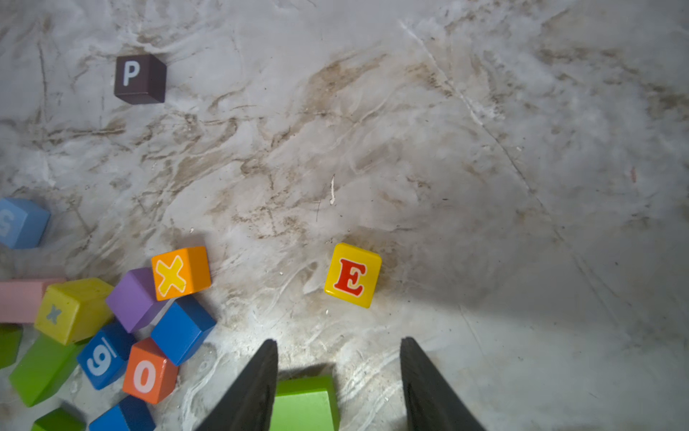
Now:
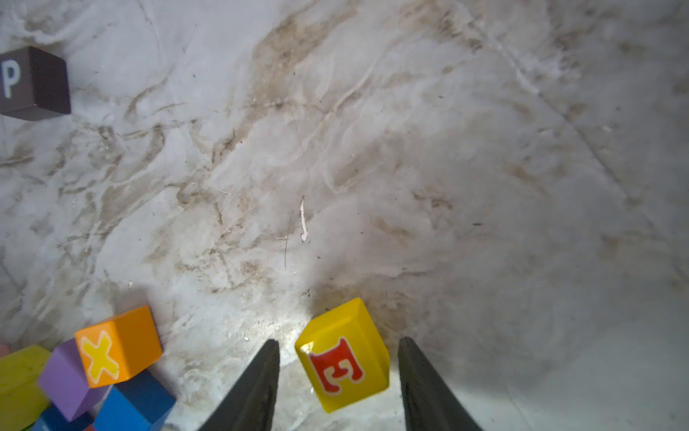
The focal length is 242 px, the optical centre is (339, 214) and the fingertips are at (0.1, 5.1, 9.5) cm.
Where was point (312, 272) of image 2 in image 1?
[335, 226]
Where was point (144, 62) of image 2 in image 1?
[229, 75]
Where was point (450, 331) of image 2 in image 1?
[425, 268]
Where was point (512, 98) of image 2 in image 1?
[468, 126]
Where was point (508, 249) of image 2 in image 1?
[463, 215]
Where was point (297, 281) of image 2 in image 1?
[324, 232]
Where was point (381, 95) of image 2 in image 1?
[390, 116]
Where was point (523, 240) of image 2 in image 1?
[471, 210]
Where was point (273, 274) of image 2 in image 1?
[307, 226]
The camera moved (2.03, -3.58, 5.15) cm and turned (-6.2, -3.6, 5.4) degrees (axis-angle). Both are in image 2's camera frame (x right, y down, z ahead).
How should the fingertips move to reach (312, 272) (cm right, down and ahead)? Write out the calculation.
Match in image 1: (335, 226)
Lens distortion: small
With the camera's turn undone = (335, 226) rotated by (6.2, 3.6, -5.4) degrees = (350, 199)
Disparity in y = 199 - 272 = -73 px
Pixels from centre = 199 - 214 = -15 px
Depth = (focal length · move down - pixels from centre · move ahead) / disparity = (242 · (-3.58) - (-15) · 5.15) / (-73) = (-866.36 - (-77.25)) / (-73) = -789.11 / (-73) = 10.8 cm
Right of the camera ≈ -1.2 cm
Down from the camera ≈ 2.4 cm
Offset = (right, down, depth) - fingertips = (-1.2, 2.4, 10.8) - (0.1, 5.1, 9.5) = (-1.3, -2.7, 1.3) cm
Would closing now pinch that exact spot? no
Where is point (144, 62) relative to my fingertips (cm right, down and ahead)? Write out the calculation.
Match in image 1: (229, 75)
Lens distortion: small
With the camera's turn undone = (229, 75) rotated by (6.2, 3.6, -5.4) degrees = (226, 54)
Disparity in x = 226 - 144 = 82 px
Pixels from centre = 226 - 339 = -113 px
Depth = (focal length · move right - pixels from centre · move ahead) / disparity = (242 · 2.03 - (-113) · 5.15) / 82 = (491.26 - (-581.95)) / 82 = 1073.21 / 82 = 13.1 cm
Right of the camera ≈ -10.6 cm
Down from the camera ≈ -7.7 cm
Offset = (right, down, depth) - fingertips = (-10.6, -7.7, 13.1) - (0.1, 5.1, 9.5) = (-10.7, -12.8, 3.6) cm
Would closing now pinch that exact spot? no
